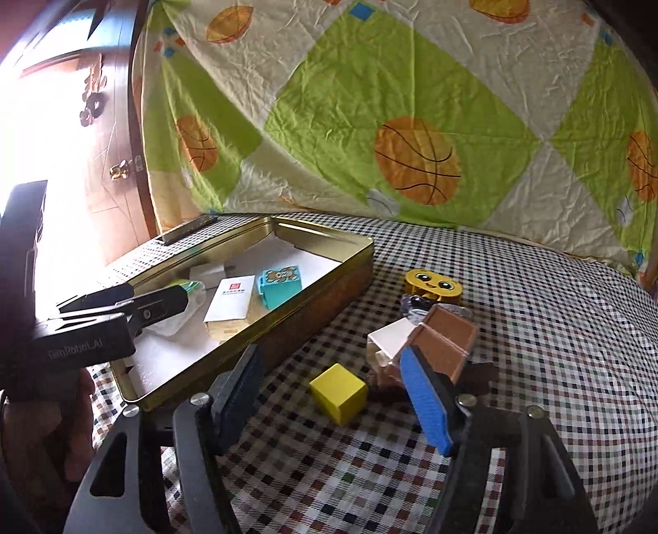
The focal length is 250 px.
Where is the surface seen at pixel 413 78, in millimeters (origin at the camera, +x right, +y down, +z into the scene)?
(135, -338, 298)

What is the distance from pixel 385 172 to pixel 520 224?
0.272m

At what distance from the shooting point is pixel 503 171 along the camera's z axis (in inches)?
12.90

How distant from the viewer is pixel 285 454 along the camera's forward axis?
0.131m

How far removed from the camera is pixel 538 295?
0.254 metres

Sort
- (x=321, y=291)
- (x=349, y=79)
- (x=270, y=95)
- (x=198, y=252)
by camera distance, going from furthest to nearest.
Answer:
(x=270, y=95)
(x=349, y=79)
(x=198, y=252)
(x=321, y=291)

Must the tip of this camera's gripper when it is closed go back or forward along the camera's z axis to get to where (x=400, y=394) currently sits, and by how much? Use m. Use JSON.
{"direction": "forward", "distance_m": 0.032}

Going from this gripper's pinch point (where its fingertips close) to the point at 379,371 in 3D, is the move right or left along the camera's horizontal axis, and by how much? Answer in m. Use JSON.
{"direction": "right", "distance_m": 0.031}

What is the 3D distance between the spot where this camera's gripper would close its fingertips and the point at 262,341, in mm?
70

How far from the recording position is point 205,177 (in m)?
0.526

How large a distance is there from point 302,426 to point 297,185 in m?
0.468

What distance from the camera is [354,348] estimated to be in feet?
0.697

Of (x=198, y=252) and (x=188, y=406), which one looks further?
(x=198, y=252)

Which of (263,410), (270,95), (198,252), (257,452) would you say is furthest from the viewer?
(270,95)

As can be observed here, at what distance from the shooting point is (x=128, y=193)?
0.617m

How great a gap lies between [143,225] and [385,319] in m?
0.843

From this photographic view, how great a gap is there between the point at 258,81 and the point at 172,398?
0.542m

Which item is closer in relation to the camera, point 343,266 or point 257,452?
point 257,452

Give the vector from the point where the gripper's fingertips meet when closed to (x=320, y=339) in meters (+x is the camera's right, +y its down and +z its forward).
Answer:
(-0.012, 0.014, 0.096)

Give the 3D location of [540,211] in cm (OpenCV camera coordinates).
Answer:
(37.9, -13.1, 33.0)

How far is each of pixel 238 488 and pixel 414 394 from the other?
0.399ft

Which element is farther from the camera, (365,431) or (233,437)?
(365,431)

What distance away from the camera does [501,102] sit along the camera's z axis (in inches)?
10.38

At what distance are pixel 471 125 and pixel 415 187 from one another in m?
0.156

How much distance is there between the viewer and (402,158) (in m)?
0.385

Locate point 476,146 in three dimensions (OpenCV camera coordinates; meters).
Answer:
(0.240, -0.228, 0.325)

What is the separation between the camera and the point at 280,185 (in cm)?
51.2
